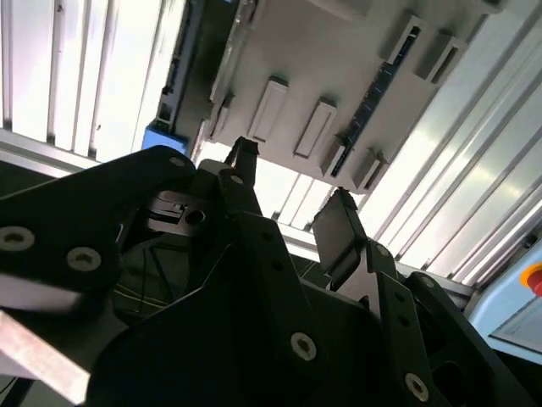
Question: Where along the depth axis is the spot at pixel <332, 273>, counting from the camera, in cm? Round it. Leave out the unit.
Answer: 13

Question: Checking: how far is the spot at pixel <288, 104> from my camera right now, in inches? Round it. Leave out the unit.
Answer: 12

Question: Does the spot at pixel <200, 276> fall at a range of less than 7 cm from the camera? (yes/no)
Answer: No.

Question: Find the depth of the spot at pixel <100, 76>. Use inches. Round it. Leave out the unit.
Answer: 12

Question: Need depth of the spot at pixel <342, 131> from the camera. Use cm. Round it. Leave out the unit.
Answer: 31

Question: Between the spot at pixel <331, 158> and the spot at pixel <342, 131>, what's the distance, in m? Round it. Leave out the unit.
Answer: 0.03

